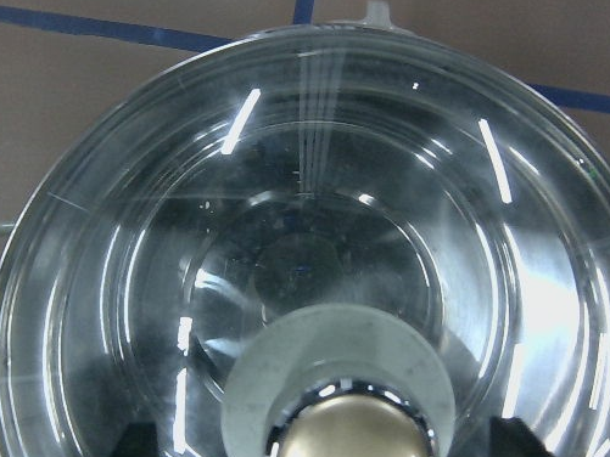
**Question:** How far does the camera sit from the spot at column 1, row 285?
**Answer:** 186mm

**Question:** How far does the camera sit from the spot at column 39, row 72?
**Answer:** 312mm

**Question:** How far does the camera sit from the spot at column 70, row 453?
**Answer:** 207mm

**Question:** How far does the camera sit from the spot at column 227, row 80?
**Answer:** 196mm

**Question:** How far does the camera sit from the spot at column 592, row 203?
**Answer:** 204mm

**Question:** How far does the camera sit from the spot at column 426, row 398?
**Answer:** 167mm

